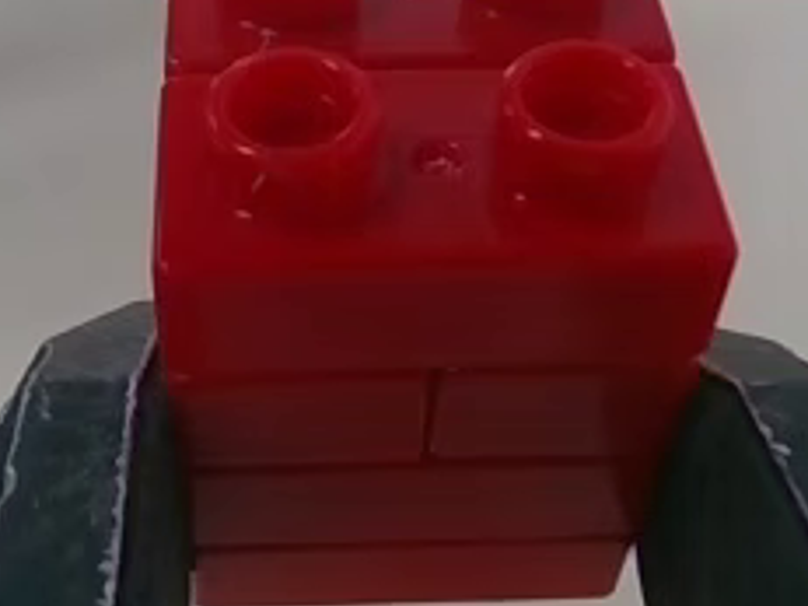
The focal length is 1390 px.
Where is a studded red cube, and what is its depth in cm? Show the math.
Position in the image: (428, 236)
Endpoints: (154, 252), (731, 235)
Size in pixels = sqrt((731 - 154)^2 + (252 - 235)^2) = 577 px
Actual size: about 3.1 cm
Distance from the camera = focal length * actual size / size in pixels = 1390 * 3.1 / 577 = 7.5 cm
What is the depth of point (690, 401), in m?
0.086
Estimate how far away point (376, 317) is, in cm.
7.7
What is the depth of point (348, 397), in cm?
8.2
